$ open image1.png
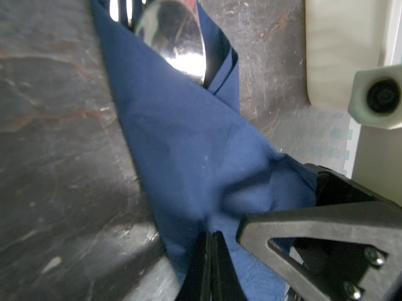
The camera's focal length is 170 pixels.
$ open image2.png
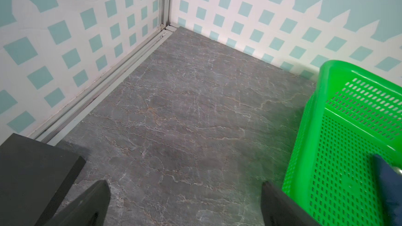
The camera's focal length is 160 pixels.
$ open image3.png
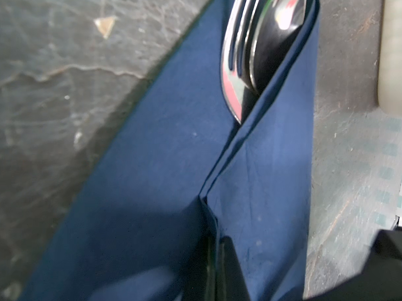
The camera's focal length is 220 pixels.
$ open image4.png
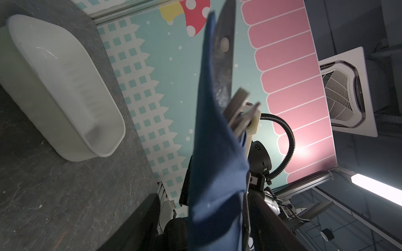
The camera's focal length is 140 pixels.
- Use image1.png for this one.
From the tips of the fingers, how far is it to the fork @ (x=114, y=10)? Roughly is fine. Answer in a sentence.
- The straight-line distance between the gripper tips and the fork @ (x=114, y=10) is 11 cm.
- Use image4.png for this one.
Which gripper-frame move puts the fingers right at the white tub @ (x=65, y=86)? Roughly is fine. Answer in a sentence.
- Along the gripper's own axes, the white tub @ (x=65, y=86) is offset from the fingertips by 31 cm to the left, 1 cm up and 26 cm forward.
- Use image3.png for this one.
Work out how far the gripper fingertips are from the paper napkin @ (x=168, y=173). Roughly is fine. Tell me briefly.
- The paper napkin @ (x=168, y=173) lies roughly 4 cm from the fingertips.
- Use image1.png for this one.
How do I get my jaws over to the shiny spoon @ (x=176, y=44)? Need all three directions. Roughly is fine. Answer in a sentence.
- Getting the fingertips onto the shiny spoon @ (x=176, y=44) requires moving 1 cm to the left, 9 cm up and 2 cm forward.
